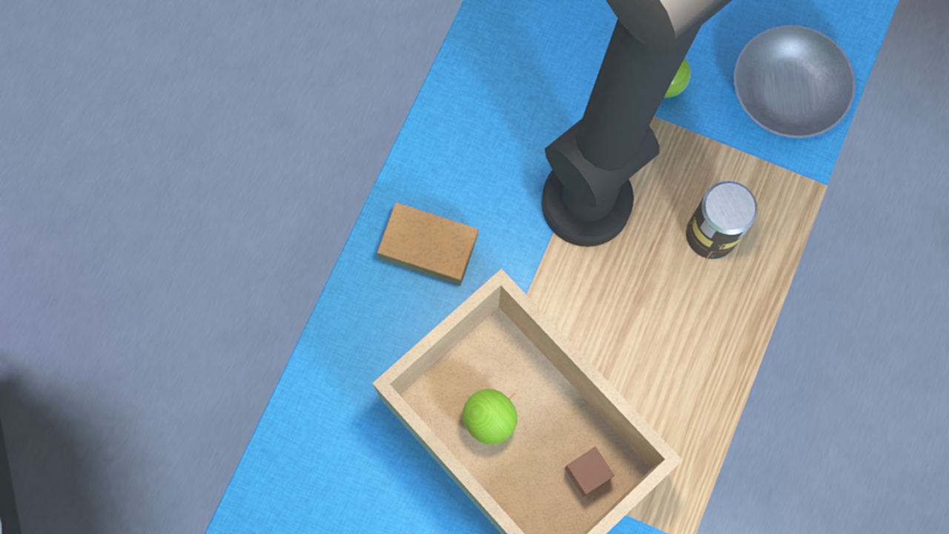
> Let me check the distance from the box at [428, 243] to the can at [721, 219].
0.36 m
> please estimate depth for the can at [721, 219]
1.45 m
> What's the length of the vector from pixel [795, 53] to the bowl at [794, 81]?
0.04 m
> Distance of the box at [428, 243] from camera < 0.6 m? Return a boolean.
False
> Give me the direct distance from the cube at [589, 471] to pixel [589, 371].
0.13 m
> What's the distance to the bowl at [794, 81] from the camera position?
1.62 m
